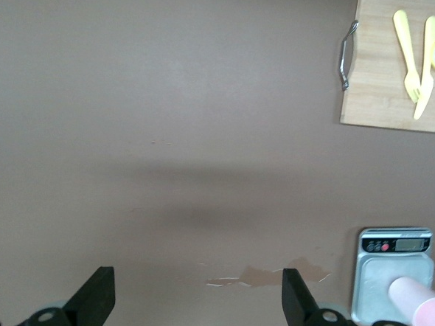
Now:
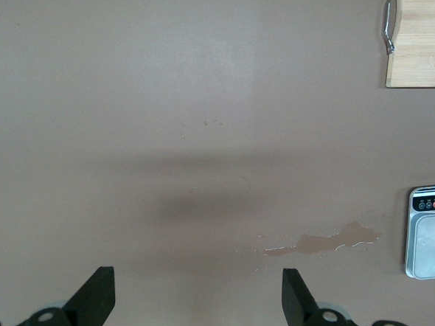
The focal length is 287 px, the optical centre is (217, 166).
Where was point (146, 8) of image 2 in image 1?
[99, 20]
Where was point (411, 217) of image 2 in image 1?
[360, 258]
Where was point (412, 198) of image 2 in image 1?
[361, 238]
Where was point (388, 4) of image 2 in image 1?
[345, 41]
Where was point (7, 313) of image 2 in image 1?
out of view
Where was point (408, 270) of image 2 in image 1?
[354, 313]
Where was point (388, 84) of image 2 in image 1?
[341, 120]
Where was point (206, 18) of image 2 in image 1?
[160, 36]
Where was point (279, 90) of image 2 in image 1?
[231, 115]
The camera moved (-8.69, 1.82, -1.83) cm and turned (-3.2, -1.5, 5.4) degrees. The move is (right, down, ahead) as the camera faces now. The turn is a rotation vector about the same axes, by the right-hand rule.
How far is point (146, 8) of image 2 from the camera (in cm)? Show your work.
Same point in image 1: (99, 20)
Lens distortion: small
Corrected for the turn = (99, 20) rotated by (3.2, 1.5, -5.4) degrees = (90, 13)
Shift in x = 90 - 146 = -56 px
Pixels from centre = 90 - 217 = -127 px
Depth = (focal length * move right - pixels from centre * move ahead) / shift = (287 * (-8.69) - (-127) * (-1.83)) / (-56) = (-2494.03 - 232.41) / (-56) = -2726.44 / (-56) = 48.7 cm
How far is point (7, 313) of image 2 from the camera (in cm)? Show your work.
Same point in image 1: out of view, so can't triangulate
Depth ~ 60.9 cm
